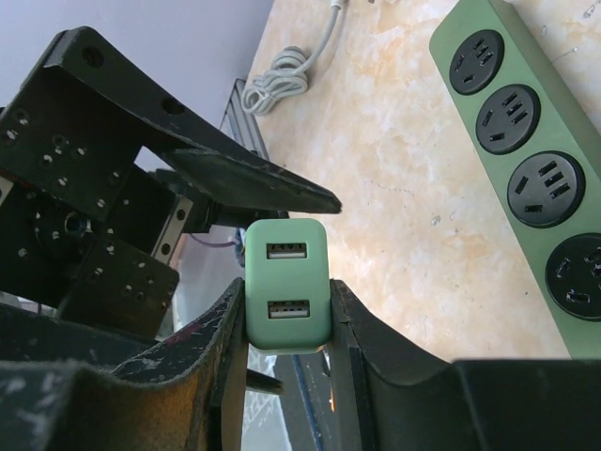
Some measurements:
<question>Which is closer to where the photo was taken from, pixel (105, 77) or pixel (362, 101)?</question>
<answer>pixel (105, 77)</answer>
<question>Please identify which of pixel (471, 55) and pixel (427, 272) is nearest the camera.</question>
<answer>pixel (471, 55)</answer>
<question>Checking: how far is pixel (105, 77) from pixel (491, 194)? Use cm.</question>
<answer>21.6</answer>
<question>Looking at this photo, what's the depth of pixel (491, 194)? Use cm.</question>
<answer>24.7</answer>
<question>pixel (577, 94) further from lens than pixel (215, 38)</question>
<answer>no</answer>
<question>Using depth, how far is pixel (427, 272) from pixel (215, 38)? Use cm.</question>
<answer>59.6</answer>
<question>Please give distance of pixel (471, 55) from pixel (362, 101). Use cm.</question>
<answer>15.8</answer>
